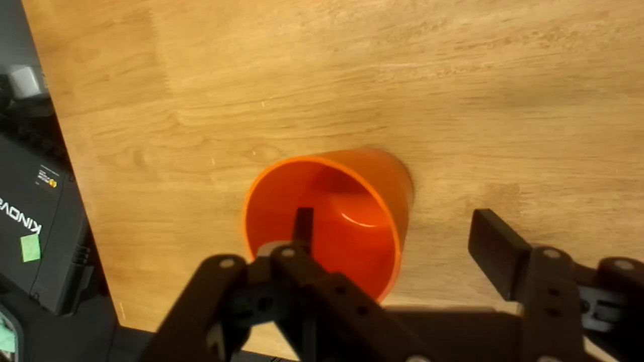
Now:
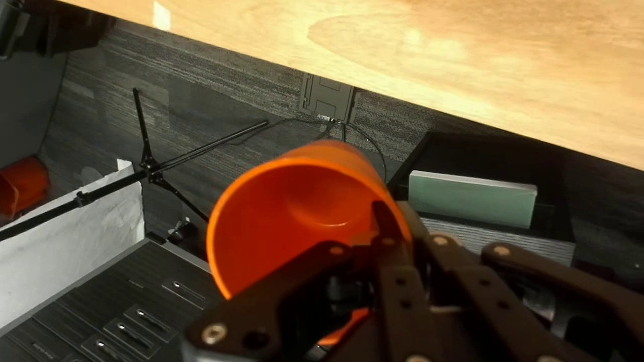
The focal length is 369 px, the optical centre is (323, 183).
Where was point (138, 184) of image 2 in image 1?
out of view
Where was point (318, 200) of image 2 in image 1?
moved
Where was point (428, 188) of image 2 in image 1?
out of view
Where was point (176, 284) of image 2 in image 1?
out of view
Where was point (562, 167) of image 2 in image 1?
out of view
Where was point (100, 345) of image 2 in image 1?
out of view
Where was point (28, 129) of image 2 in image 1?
out of view
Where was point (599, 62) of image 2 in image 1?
out of view
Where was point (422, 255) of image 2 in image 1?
on the gripper
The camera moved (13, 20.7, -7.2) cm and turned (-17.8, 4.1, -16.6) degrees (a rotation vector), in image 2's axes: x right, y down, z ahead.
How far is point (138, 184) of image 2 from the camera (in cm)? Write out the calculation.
Same point in image 1: out of view, so can't triangulate
Depth ≈ 176.7 cm
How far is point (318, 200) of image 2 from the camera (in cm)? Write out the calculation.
Same point in image 1: it moved, so can't triangulate
Depth ≈ 21.5 cm
